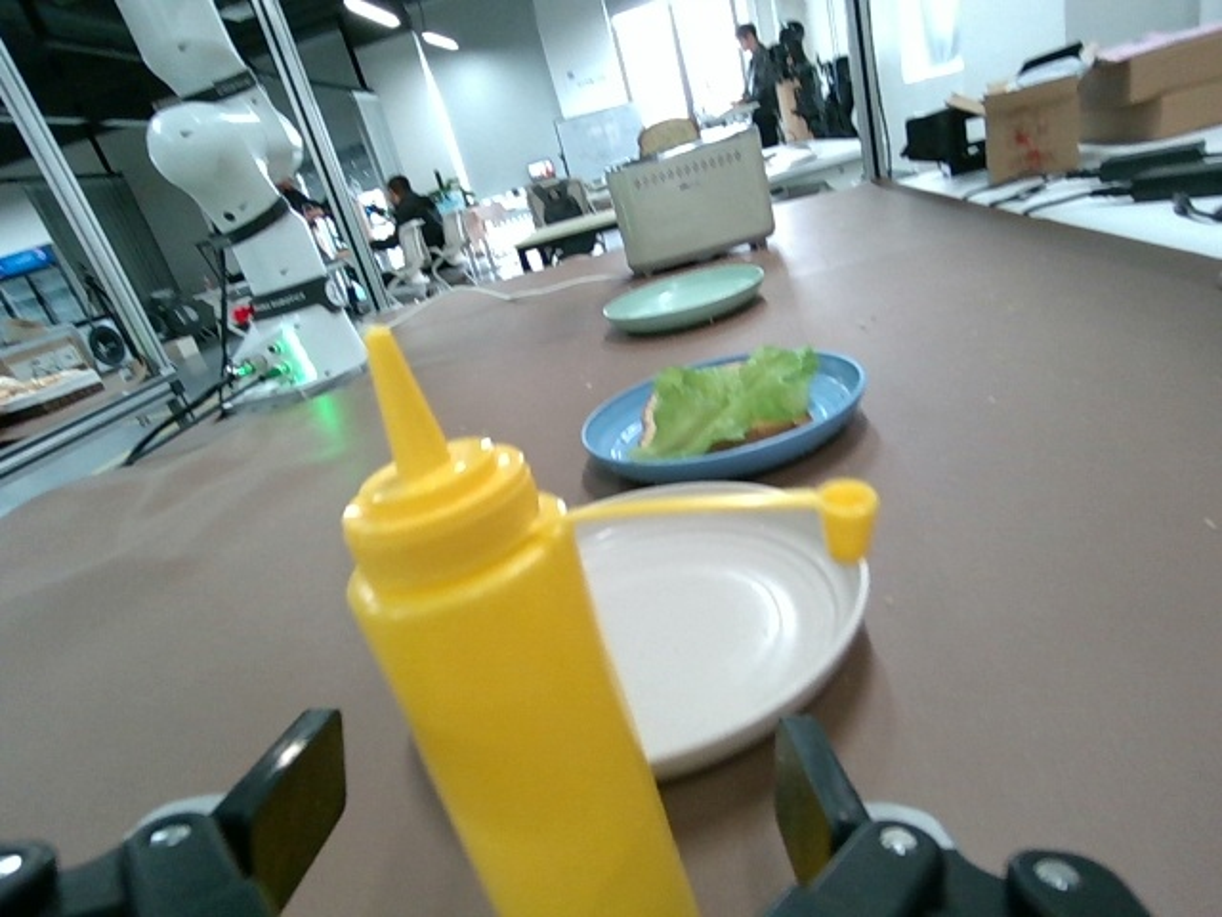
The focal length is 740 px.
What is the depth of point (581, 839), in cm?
15.2
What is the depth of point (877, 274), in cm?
83.4
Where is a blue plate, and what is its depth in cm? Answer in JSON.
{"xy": [613, 428], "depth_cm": 54.2}
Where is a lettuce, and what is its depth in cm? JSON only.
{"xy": [707, 405], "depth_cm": 47.7}
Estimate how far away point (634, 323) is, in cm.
85.0
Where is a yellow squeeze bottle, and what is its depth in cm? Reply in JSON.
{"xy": [468, 597], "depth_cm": 12.9}
